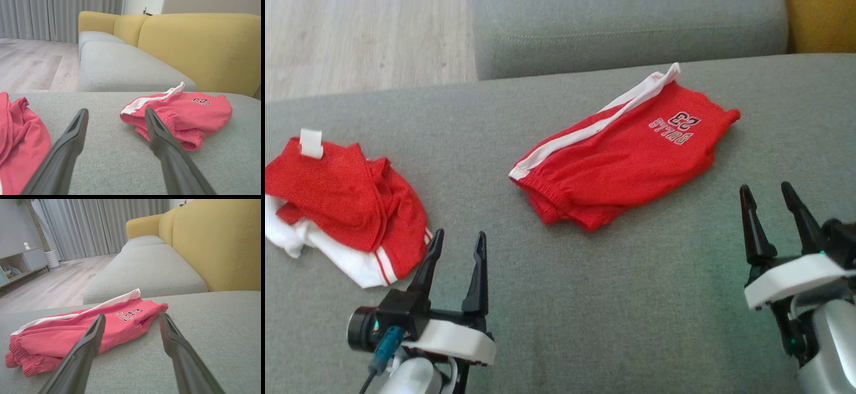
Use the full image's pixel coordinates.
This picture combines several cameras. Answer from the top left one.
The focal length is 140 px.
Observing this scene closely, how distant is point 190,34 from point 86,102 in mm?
818

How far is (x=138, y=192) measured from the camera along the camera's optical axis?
0.552ft

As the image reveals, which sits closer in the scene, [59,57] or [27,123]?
[27,123]

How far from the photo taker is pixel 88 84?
0.594 meters

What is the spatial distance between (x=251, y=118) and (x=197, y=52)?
533 mm

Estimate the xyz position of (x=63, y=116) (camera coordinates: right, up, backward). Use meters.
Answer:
(-0.128, -0.037, -0.266)

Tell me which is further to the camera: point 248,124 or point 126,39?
point 126,39

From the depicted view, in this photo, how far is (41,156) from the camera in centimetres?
15.5

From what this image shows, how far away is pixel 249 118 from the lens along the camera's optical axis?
38.9cm

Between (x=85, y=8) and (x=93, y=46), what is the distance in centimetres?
248.1

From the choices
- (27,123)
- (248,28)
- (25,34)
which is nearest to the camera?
(27,123)

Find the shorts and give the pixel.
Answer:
(192, 116)

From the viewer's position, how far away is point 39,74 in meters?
1.348

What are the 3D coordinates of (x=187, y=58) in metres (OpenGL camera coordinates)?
(0.338, 0.231, -0.902)

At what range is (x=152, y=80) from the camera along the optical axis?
0.658 m

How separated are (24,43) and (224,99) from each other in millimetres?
3249

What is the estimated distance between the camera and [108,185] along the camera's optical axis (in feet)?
0.551

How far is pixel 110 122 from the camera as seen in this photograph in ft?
0.893
